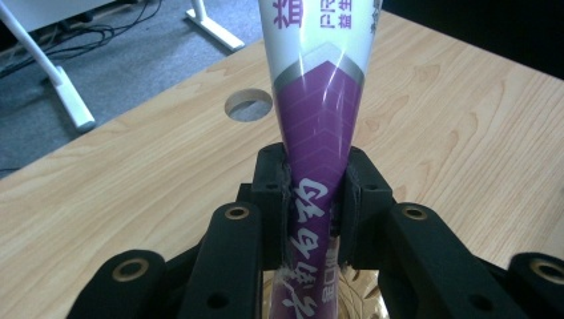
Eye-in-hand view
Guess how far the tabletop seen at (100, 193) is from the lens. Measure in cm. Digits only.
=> 24.2
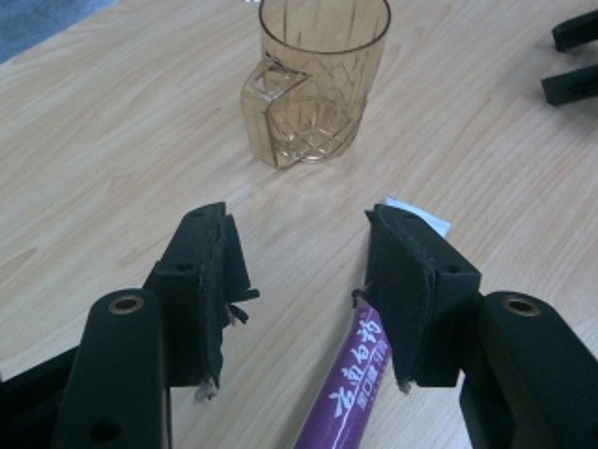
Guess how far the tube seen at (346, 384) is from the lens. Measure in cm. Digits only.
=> 20.6
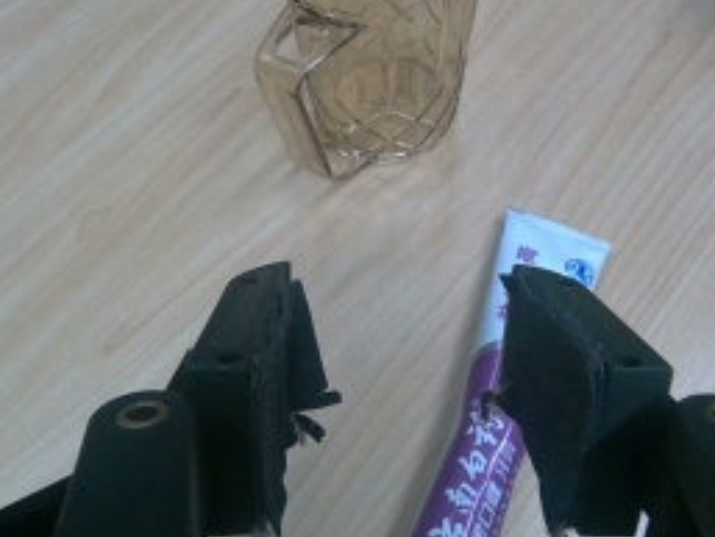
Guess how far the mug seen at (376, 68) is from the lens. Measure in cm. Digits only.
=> 23.4
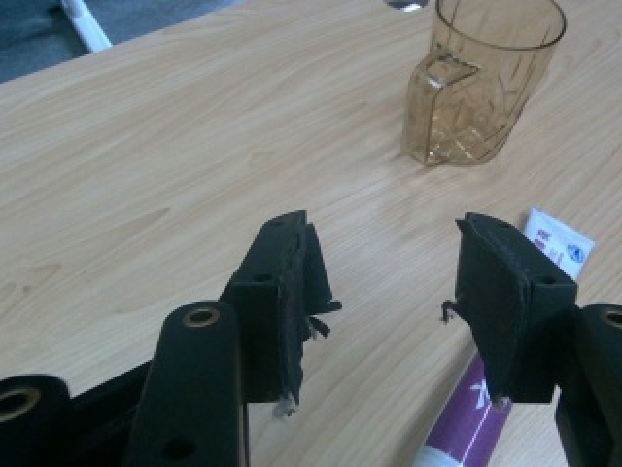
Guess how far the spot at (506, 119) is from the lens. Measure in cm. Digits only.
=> 27.0
